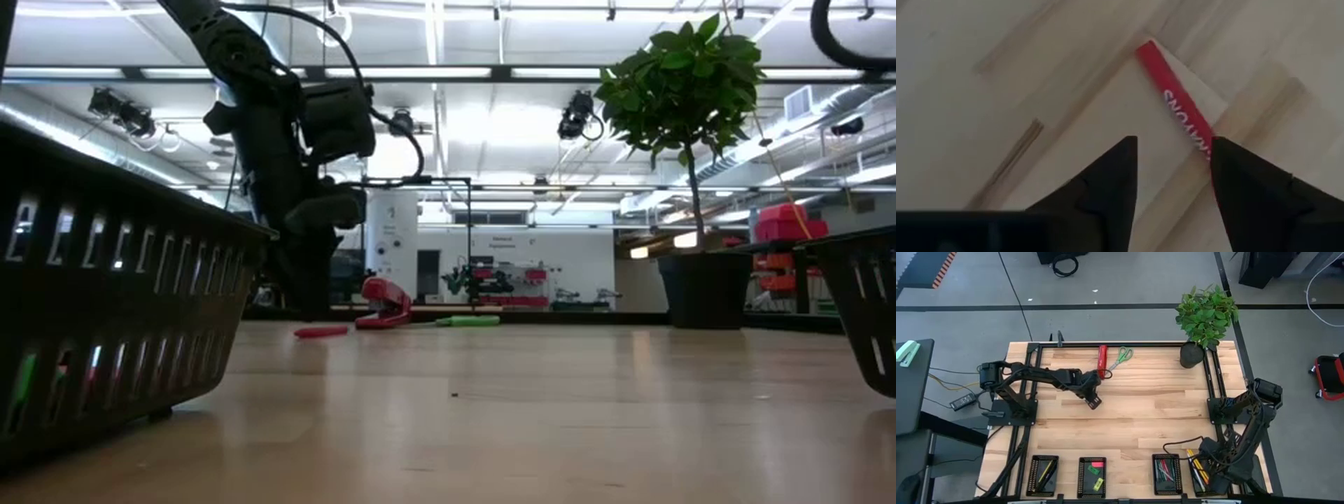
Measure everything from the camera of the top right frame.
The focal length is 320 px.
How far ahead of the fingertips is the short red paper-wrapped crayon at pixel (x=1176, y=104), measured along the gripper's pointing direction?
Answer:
approx. 17 mm
